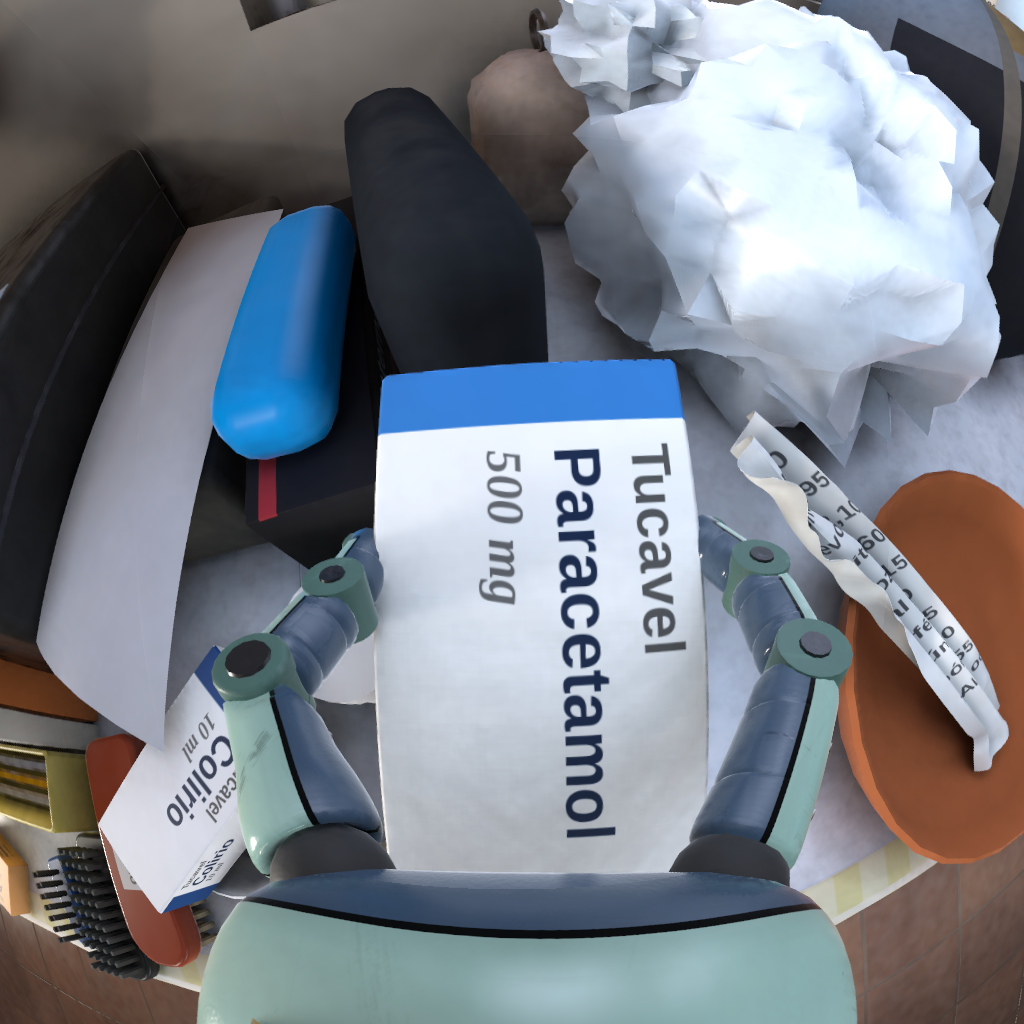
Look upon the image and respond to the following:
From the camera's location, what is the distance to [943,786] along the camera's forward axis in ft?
0.478

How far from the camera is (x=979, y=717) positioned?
0.145m

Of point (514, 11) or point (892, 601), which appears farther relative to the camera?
point (514, 11)

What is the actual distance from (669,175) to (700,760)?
18.9 cm

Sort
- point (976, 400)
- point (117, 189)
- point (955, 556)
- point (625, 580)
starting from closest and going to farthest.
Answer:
point (625, 580) → point (955, 556) → point (117, 189) → point (976, 400)

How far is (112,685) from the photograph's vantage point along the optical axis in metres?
0.128

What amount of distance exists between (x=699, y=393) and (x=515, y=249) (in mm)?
183

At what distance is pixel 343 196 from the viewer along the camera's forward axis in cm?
36.8

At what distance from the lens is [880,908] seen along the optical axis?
625 mm

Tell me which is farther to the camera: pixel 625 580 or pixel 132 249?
pixel 132 249

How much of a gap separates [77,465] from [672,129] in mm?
340

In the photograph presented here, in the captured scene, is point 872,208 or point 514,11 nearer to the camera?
point 872,208

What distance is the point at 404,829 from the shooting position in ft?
0.246

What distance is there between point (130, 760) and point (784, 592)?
0.286 meters

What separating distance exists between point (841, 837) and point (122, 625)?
334 mm

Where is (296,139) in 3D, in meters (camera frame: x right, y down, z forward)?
(-0.188, -0.325, 0.301)

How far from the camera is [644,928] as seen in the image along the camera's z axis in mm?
22

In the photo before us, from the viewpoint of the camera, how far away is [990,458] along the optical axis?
0.231 m

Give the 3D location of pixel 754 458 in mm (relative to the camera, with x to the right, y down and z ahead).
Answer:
(82, -18, 147)

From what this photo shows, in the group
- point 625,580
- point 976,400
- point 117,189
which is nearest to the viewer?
point 625,580

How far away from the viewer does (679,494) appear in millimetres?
85

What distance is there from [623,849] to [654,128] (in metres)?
0.228

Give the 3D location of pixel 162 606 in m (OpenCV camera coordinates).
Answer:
(-0.132, 0.036, 0.146)
